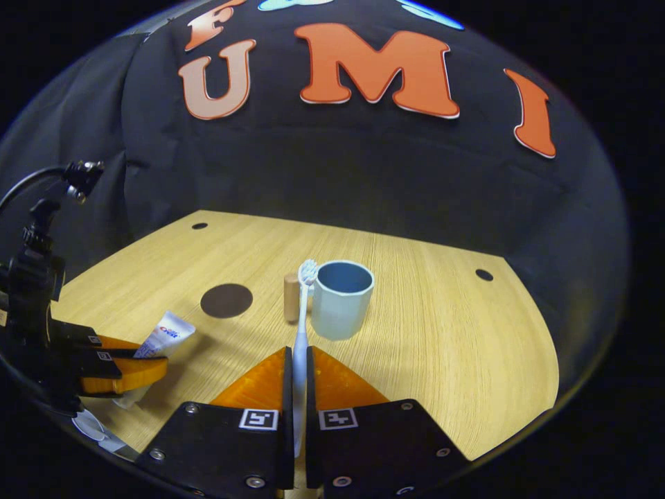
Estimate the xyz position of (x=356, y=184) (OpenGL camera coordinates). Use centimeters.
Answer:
(6.4, 18.4, -53.9)

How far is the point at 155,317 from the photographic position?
0.846ft

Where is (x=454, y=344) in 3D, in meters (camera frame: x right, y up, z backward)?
(0.202, -0.164, -0.284)

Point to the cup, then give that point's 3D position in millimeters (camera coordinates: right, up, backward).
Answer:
[341,299], at (11, -63, -247)

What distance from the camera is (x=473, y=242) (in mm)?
559

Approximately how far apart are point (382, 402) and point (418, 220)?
554 mm

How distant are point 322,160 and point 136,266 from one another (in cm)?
54.3

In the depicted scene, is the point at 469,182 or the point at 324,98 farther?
the point at 469,182

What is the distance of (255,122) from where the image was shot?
460mm

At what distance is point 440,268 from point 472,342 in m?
0.23

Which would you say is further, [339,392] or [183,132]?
[183,132]

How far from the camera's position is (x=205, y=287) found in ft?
1.15

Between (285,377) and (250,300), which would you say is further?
(250,300)

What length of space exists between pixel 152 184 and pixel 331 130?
61.3cm

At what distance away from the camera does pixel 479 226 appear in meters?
0.52

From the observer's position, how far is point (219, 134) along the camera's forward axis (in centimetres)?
49.5

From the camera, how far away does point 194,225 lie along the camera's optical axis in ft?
1.95

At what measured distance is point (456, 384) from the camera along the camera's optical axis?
0.703ft

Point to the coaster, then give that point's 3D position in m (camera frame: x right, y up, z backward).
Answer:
(226, 299), at (-0.173, -0.095, -0.329)
